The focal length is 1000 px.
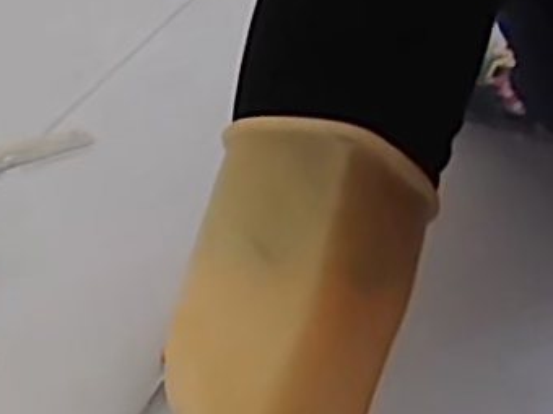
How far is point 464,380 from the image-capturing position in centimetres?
69.3

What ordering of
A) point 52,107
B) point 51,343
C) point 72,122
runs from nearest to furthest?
point 51,343, point 72,122, point 52,107

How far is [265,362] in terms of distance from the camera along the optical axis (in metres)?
0.321

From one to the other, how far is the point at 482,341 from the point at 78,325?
0.904 ft

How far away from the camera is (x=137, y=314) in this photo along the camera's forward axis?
641 millimetres

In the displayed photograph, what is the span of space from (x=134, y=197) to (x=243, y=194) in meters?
0.331

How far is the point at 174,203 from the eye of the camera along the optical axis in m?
0.664

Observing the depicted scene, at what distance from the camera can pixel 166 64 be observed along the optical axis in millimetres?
736

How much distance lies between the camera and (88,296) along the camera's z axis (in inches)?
25.11

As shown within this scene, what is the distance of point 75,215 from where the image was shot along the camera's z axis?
0.658 metres

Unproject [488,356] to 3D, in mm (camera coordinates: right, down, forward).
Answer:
(143, 102, 700)

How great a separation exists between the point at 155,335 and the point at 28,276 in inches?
3.60

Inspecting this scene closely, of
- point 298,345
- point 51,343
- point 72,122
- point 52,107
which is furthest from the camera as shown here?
point 52,107

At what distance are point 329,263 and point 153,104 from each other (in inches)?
15.92

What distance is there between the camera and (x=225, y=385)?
1.044 feet

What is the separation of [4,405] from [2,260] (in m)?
0.095

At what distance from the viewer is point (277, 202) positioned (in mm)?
339

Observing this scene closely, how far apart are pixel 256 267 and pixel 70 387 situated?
326 millimetres

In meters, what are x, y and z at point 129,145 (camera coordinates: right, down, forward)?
(-0.103, -0.043, 0.692)

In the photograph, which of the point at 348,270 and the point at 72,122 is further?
the point at 72,122

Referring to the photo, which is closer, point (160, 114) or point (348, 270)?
point (348, 270)

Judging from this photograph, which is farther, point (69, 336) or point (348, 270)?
point (69, 336)

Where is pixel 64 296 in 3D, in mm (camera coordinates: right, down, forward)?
(-138, 58, 635)
